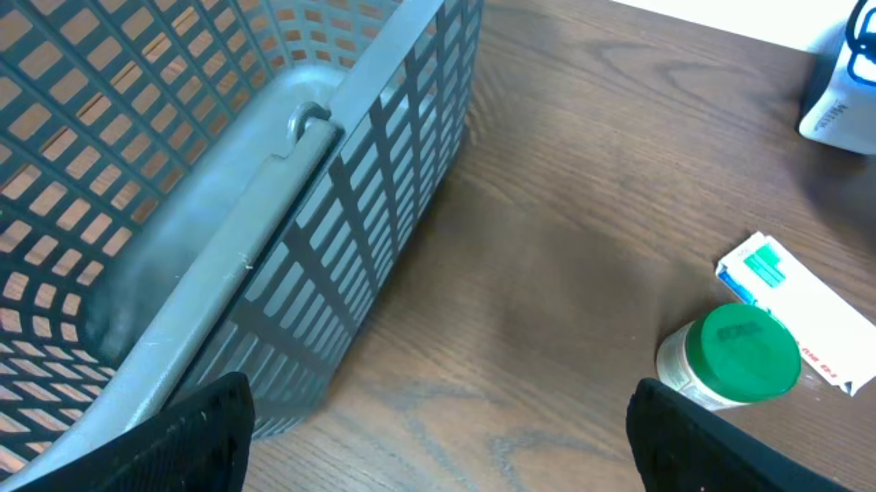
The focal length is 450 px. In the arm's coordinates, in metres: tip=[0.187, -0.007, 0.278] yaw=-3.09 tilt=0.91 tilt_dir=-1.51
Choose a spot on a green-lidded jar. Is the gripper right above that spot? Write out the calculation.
Green-lidded jar: pixel (728, 360)
Going straight down, the gripper lands at: (444, 447)
Gap right in the image ≈ 0.192 m
Gap up in the image ≈ 0.051 m
Image right, in the arm's axes = (cos(yaw), sin(yaw)) = (cos(-3.09), sin(-3.09)) = (-0.999, -0.052)
Image up, in the arm's axes = (-sin(yaw), cos(yaw)) = (0.052, -0.999)
Move = gap right × image right + gap up × image up = 0.192 × (-0.999, -0.052) + 0.051 × (0.052, -0.999) = (-0.189, -0.061) m
Target = tip + move = (0.187, -0.007) + (-0.189, -0.061) = (-0.002, -0.068) m
Length of the move = √((-0.189)² + (-0.061)²) = 0.199 m
Lined up (within 0.02 m)? 0.199 ≥ 0.02, so no
